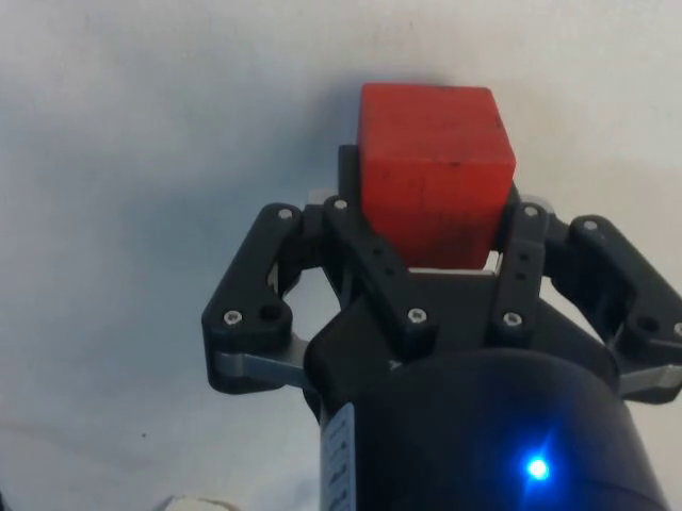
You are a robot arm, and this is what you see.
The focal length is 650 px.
Prompt: Is the camera closer to the spot at (143,360) than to the spot at (611,151)?
[A] Yes [B] No
Response: B

Prompt: How far is it from the spot at (143,360) over to the spot at (611,151)?
[A] 29cm [B] 60cm
Response: A

Prompt: Kindly provide the distance between the spot at (653,88) and the spot at (278,392).
[A] 133cm [B] 28cm [C] 292cm [D] 61cm
Response: B

Prompt: Who's farther from the camera here, the spot at (278,392) or the spot at (351,142)?
[A] the spot at (351,142) [B] the spot at (278,392)
Response: B

Prompt: quick q: the spot at (653,88) under 10cm from the cam?
[A] Yes [B] No
Response: B

